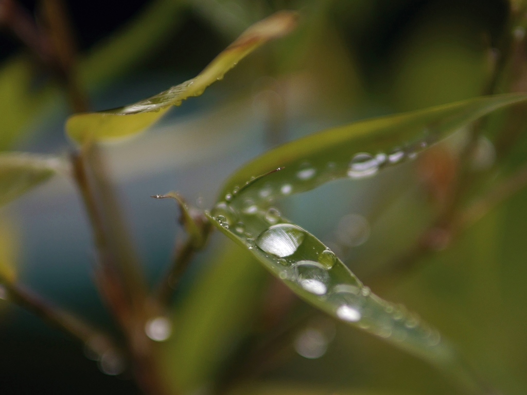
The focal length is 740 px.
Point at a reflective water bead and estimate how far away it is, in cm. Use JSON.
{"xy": [281, 239], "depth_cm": 6.0}
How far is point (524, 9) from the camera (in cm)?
7.1
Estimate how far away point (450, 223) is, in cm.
8.8
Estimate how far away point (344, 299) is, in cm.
5.8
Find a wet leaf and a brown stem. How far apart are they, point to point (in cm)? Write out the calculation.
Wet leaf: at (179, 91), depth ≈ 5.9 cm
Brown stem: at (176, 271), depth ≈ 7.0 cm
Difference in the image plane ≈ 1.5 cm
Depth difference = 7.0 - 5.9 = 1.1 cm
Total distance = sqrt(difference in the image plane^2 + depth difference^2) = sqrt(1.5^2 + 1.1^2) = 1.9 cm
